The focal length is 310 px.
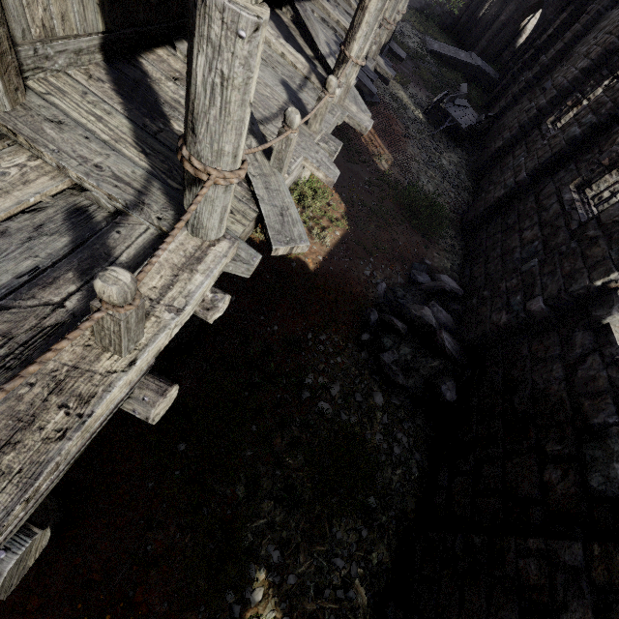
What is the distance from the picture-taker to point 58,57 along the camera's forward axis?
2.97 meters

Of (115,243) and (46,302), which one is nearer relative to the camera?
(46,302)

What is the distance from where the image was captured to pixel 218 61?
1.78 metres

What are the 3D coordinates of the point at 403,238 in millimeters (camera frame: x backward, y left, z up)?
(-8523, -2597, 1958)

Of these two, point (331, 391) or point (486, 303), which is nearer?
point (331, 391)

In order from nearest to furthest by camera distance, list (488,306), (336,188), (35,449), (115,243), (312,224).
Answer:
(35,449) → (115,243) → (488,306) → (312,224) → (336,188)

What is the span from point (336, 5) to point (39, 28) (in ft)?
29.4

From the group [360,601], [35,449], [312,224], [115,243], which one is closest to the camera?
[35,449]

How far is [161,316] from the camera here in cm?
236

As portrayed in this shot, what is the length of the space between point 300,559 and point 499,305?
17.9ft

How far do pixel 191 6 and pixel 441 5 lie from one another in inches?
1313

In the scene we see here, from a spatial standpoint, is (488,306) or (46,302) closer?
(46,302)

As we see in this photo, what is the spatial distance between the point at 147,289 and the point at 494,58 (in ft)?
124

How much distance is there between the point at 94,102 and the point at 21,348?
8.55ft

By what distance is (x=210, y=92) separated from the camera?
6.25 feet

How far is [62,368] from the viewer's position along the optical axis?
6.39ft

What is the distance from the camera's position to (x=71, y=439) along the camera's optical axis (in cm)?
179

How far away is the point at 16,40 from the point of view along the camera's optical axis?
8.75 ft

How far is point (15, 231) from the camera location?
7.77 feet

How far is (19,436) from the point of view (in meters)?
1.72

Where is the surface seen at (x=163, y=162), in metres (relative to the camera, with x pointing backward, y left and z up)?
(-3.20, 1.50, 1.51)

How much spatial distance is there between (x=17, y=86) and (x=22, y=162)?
612 mm

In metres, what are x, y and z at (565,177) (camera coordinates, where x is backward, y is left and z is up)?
(-7.43, -6.14, 3.17)
